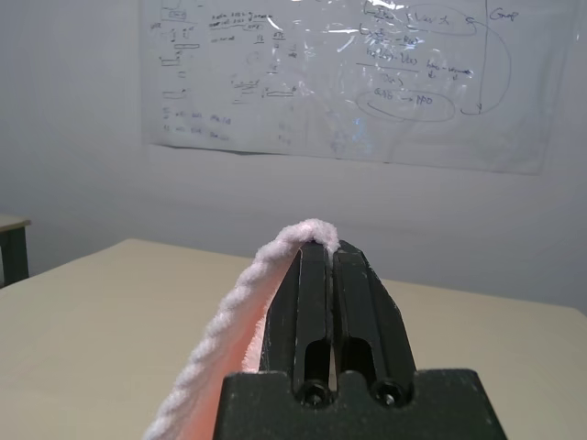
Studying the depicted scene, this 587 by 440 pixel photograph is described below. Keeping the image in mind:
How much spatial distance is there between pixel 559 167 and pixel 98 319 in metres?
1.26

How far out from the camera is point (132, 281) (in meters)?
0.79

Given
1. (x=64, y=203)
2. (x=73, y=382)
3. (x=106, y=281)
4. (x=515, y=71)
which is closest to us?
(x=73, y=382)

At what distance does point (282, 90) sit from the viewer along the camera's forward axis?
1.21 m

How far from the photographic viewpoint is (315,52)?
1.16 meters

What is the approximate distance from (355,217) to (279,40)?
63.9cm

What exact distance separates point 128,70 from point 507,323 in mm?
1410

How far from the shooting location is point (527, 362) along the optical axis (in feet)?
1.96

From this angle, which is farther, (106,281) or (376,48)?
(376,48)

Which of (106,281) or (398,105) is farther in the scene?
(398,105)

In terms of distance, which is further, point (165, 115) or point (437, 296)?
point (165, 115)

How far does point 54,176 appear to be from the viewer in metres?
1.50

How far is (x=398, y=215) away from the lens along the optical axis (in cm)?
120.4

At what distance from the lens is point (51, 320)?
0.61 metres

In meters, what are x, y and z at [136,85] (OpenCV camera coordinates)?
(-0.560, -0.492, 1.321)

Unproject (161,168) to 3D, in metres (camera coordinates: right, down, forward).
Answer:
(-0.480, -0.194, 1.370)

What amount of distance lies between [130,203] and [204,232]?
331 mm

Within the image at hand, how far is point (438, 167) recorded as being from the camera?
1.14 m

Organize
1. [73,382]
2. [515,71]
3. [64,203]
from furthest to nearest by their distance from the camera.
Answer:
[64,203]
[515,71]
[73,382]

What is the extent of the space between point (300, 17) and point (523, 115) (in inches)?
29.38

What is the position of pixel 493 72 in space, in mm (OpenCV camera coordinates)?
(607, -432, 1053)

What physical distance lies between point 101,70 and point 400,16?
1073 millimetres

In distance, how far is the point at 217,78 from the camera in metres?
1.24
